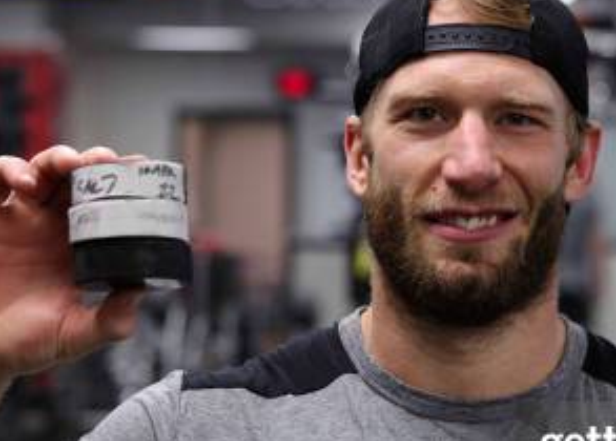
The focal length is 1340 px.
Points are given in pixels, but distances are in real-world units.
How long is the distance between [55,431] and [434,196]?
4752 millimetres

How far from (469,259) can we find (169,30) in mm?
6159

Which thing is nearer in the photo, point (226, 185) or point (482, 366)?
point (482, 366)

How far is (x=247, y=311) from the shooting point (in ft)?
23.4

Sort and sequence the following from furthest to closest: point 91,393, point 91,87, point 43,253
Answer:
1. point 91,87
2. point 91,393
3. point 43,253

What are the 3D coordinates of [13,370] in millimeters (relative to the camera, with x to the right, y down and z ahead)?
(-254, 130, 1168)

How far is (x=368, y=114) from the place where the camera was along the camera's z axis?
1400 millimetres

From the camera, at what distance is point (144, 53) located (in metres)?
7.72

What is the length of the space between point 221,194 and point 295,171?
0.49 meters

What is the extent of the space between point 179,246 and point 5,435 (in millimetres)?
4700

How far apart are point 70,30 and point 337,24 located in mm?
1527

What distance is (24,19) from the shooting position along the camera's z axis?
23.2 ft

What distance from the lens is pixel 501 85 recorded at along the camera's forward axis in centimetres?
132

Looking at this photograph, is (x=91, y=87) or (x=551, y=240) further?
(x=91, y=87)

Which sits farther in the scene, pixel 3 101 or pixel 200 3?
pixel 200 3

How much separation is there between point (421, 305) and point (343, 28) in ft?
20.0

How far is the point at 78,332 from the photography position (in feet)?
3.86

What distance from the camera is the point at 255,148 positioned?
8.43 metres

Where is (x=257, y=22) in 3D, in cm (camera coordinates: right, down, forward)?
(-26, -103, 707)

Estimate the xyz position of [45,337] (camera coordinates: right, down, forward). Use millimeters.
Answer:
(-227, 101, 1170)

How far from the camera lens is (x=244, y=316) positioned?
702cm

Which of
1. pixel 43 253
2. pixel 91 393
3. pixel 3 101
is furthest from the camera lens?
pixel 91 393

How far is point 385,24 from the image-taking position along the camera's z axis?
55.2 inches
